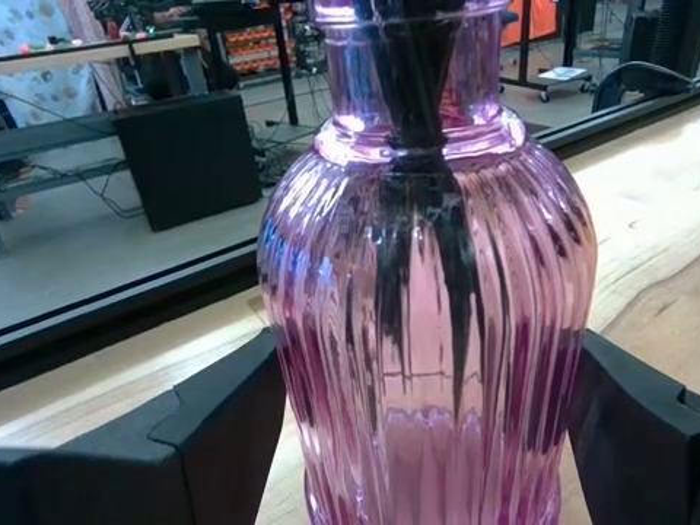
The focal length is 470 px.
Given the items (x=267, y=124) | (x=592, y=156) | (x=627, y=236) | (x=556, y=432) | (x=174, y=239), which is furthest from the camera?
(x=267, y=124)

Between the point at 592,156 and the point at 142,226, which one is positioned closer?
the point at 592,156

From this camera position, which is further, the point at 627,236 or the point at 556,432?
the point at 627,236

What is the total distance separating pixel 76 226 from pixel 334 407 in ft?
9.381

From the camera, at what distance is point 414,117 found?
74mm

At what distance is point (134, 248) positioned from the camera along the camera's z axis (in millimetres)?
2252

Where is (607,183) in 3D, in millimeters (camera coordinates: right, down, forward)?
(171, -53, 305)

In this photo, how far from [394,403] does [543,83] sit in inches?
165.07

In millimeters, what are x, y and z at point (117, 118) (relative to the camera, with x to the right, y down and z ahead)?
(-1028, -636, 2132)

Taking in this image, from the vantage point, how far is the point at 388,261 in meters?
0.073

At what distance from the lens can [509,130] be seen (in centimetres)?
8.0

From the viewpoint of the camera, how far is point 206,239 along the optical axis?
2.267 metres

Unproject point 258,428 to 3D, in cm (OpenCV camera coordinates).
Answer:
(-1.6, 3.0, 8.5)

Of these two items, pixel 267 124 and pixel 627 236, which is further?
pixel 267 124

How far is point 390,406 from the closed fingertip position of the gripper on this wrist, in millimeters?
29

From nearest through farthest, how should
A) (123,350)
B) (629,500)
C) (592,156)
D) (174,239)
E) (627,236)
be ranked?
1. (629,500)
2. (123,350)
3. (627,236)
4. (592,156)
5. (174,239)

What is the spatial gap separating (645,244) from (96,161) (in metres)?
3.054

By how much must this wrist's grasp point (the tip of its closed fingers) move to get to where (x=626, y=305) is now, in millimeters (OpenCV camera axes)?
(104, -2, 88)

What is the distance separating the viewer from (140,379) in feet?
0.630

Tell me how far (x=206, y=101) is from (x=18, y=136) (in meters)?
0.867

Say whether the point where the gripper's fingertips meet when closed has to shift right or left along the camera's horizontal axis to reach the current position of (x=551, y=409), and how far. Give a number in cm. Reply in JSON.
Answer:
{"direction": "right", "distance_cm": 2.3}

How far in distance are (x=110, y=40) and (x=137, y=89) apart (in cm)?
25.4

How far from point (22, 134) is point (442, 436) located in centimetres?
269.3

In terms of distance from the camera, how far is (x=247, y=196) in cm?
253.3

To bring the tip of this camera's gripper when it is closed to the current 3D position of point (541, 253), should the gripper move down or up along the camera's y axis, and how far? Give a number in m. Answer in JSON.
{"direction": "up", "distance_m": 0.022}

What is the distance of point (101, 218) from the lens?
263.2 cm

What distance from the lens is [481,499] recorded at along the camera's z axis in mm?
91
